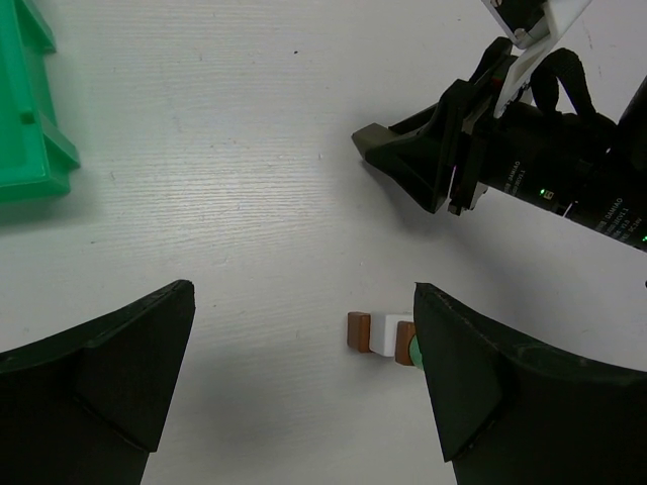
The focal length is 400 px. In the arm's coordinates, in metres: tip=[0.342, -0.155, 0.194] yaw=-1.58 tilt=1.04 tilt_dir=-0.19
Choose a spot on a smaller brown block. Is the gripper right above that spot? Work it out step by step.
Smaller brown block: pixel (358, 320)
Spot straight below the gripper: (245, 294)
Gap right in the picture ≈ 0.087 m
Gap up in the picture ≈ -0.021 m
Picture right, in the arm's axes = (cos(yaw), sin(yaw)) = (cos(-1.58), sin(-1.58)) = (-0.009, -1.000)
Picture up, in the arm's axes = (-sin(yaw), cos(yaw)) = (1.000, -0.009)
Move = gap right * picture right + gap up * picture up = 0.087 * (-0.009, -1.000) + (-0.021) * (1.000, -0.009) = (-0.022, -0.087) m
Goal = tip + move = (0.342, -0.155) + (-0.022, -0.087) = (0.320, -0.242) m
Distance to move = sqrt((-0.022)^2 + (-0.087)^2) = 0.090 m
Lined up (within 0.02 m)? 0.090 >= 0.02, so no
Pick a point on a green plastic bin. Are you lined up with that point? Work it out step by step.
Green plastic bin: pixel (38, 157)
Spot straight below the gripper: (245, 294)
Gap right in the picture ≈ -0.127 m
Gap up in the picture ≈ 0.076 m
Picture right, in the arm's axes = (cos(yaw), sin(yaw)) = (cos(-1.58), sin(-1.58)) = (-0.009, -1.000)
Picture up, in the arm's axes = (-sin(yaw), cos(yaw)) = (1.000, -0.009)
Move = gap right * picture right + gap up * picture up = -0.127 * (-0.009, -1.000) + 0.076 * (1.000, -0.009) = (0.077, 0.126) m
Goal = tip + move = (0.342, -0.155) + (0.077, 0.126) = (0.419, -0.029) m
Distance to move = sqrt(0.077^2 + 0.126^2) = 0.148 m
Lined up (within 0.02 m)? 0.148 >= 0.02, so no
